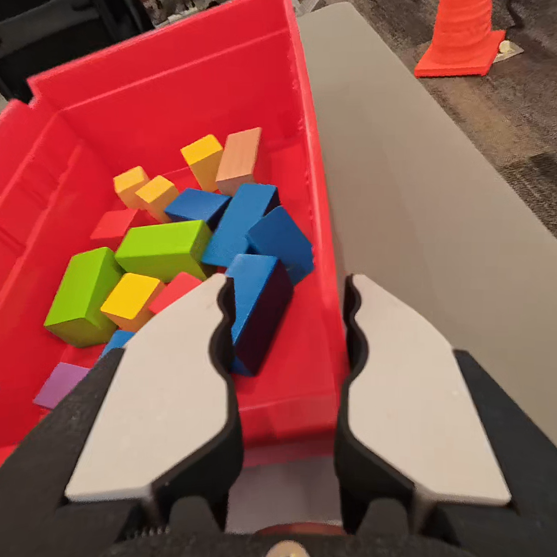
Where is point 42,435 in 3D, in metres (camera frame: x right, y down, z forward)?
(-0.044, 0.030, 0.070)

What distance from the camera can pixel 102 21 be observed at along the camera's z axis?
1.345 metres

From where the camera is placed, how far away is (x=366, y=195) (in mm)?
268

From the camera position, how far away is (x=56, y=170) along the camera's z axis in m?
0.303

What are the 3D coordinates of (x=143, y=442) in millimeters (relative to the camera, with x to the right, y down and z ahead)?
(-25, 31, 68)

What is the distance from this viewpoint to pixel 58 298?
248mm

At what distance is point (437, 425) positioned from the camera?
2.76 inches

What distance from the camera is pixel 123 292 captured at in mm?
238

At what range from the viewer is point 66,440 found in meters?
0.069

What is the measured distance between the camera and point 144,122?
0.329 meters

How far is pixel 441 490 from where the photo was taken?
0.191 ft

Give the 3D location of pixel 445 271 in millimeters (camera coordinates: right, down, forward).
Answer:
(95, -2, 206)
